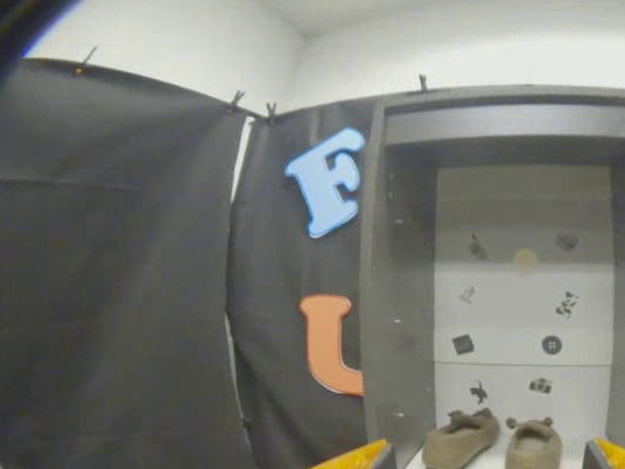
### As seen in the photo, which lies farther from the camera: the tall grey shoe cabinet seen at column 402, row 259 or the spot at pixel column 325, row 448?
The spot at pixel column 325, row 448

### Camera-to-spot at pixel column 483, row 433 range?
463 mm

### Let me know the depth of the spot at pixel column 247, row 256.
1145 mm

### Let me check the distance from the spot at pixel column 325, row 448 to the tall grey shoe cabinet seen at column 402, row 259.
690 mm

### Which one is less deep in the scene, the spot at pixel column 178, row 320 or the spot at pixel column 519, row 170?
The spot at pixel column 519, row 170

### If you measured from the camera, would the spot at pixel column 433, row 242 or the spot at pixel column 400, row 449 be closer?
The spot at pixel column 400, row 449

